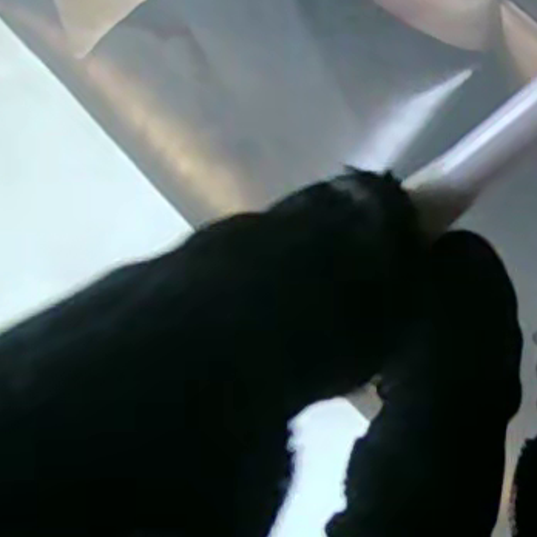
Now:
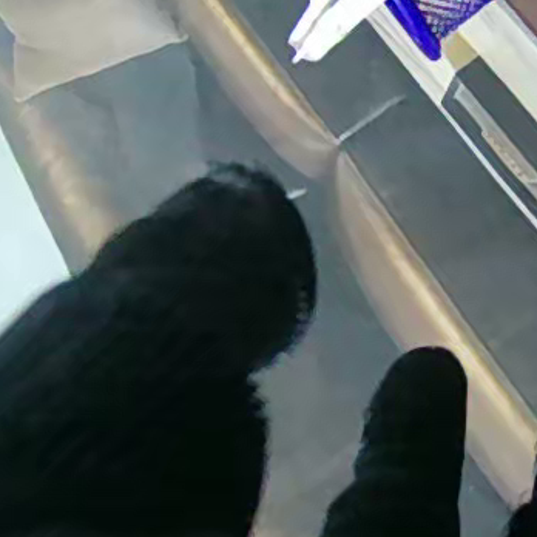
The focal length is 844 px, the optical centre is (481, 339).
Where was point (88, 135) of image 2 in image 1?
[177, 75]
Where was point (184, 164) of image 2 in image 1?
[304, 78]
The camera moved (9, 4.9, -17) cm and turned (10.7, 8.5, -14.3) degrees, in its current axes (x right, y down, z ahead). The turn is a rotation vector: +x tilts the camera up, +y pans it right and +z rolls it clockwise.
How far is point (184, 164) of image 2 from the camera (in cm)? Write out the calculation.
In image 1: (304, 78)
Lens distortion: small
Without the rotation = (304, 78) rotated by (-10.7, -8.5, 14.3) degrees = (232, 185)
Disparity in x = 232 - 184 = 48 px
Pixels from centre = 232 - 481 = -249 px
Depth = (focal length × move right - pixels from centre × move ahead) / disparity = (844 × 9 - (-249) × (-17)) / 48 = (7596 - 4233) / 48 = 3363 / 48 = 70.1 cm
